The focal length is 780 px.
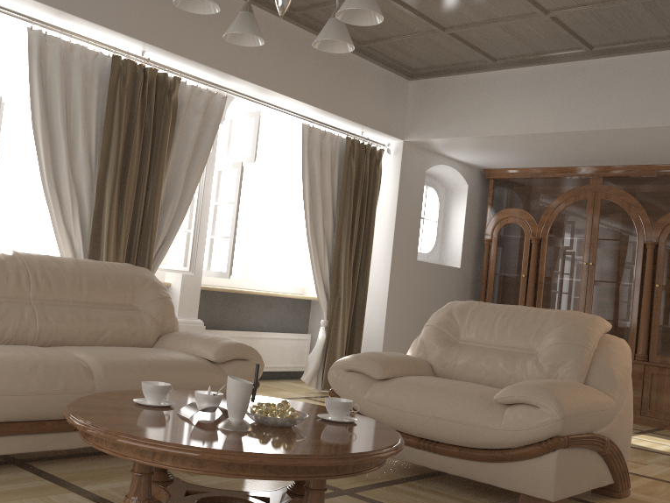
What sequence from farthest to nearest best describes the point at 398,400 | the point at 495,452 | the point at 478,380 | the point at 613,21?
the point at 613,21, the point at 478,380, the point at 398,400, the point at 495,452

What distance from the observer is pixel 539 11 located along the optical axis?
528 cm

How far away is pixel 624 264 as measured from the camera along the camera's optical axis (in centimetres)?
717

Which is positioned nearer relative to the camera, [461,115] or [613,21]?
[613,21]

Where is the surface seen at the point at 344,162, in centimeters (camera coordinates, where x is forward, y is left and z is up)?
(664, -8, 76)

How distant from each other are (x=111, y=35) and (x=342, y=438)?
10.8 ft

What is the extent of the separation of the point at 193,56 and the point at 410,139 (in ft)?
8.24

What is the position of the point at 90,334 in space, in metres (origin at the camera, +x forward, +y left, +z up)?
(3.86, 1.23, -0.42)

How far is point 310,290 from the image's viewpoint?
7608 mm

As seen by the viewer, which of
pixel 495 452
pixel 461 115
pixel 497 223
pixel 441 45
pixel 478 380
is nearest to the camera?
pixel 495 452

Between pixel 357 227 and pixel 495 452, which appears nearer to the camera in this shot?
pixel 495 452

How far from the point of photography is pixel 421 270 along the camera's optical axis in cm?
743

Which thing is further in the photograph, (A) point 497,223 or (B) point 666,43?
(A) point 497,223

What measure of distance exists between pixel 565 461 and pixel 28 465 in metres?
2.28

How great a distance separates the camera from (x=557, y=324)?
4.05m

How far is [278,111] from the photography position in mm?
6423

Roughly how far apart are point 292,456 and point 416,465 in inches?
82.1

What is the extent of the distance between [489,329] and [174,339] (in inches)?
66.8

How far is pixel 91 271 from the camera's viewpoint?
4.05 m

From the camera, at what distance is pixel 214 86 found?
18.1 ft

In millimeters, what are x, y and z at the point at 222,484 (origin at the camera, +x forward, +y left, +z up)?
(3288, 481, -988)

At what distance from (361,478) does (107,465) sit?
3.86 feet

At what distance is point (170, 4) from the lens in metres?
5.00
